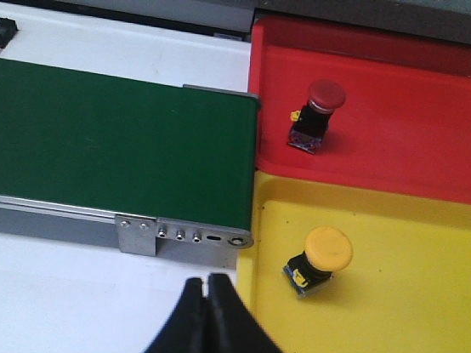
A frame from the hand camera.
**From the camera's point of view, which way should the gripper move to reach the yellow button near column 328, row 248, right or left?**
Right.

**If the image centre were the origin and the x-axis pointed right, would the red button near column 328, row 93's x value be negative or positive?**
Positive.

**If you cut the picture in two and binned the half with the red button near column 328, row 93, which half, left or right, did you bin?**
Right.

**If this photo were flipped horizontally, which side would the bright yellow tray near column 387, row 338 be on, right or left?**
Left.

